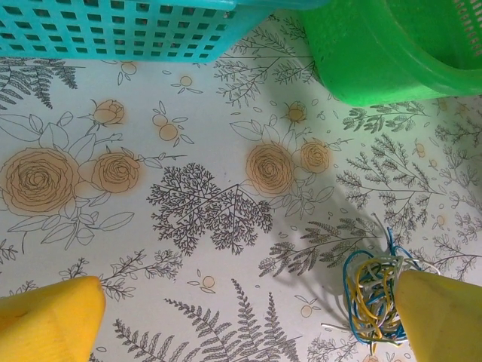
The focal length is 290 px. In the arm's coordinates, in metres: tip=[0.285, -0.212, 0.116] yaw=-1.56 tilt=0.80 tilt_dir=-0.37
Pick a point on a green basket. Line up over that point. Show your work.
Green basket: pixel (392, 53)
Going straight down, the gripper lands at: (192, 278)
Offset right in the picture ≈ 0.086 m
Offset up in the picture ≈ 0.115 m
Picture right, in the arm's axes = (cos(yaw), sin(yaw)) = (cos(-1.56), sin(-1.56)) = (0.011, -1.000)
Picture up, in the arm's axes = (-sin(yaw), cos(yaw)) = (1.000, 0.011)
Move = offset right × picture right + offset up × picture up = 0.086 × (0.011, -1.000) + 0.115 × (1.000, 0.011) = (0.116, -0.085) m
New position = tip + move = (0.285, -0.212) + (0.116, -0.085) = (0.401, -0.297) m
Distance to move = √(0.116² + (-0.085)²) = 0.144 m
Lined up to begin with (within 0.02 m)? 0.144 ≥ 0.02, so no
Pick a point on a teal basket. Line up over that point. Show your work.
Teal basket: pixel (113, 30)
Going straight down, the gripper lands at: (192, 278)
Offset right in the picture ≈ -0.055 m
Offset up in the picture ≈ 0.125 m
Picture right, in the arm's axes = (cos(yaw), sin(yaw)) = (cos(-1.56), sin(-1.56)) = (0.011, -1.000)
Picture up, in the arm's axes = (-sin(yaw), cos(yaw)) = (1.000, 0.011)
Move = offset right × picture right + offset up × picture up = -0.055 × (0.011, -1.000) + 0.125 × (1.000, 0.011) = (0.124, 0.056) m
New position = tip + move = (0.285, -0.212) + (0.124, 0.056) = (0.409, -0.156) m
Distance to move = √(0.124² + 0.056²) = 0.136 m
Lined up to begin with (within 0.02 m)? 0.136 ≥ 0.02, so no
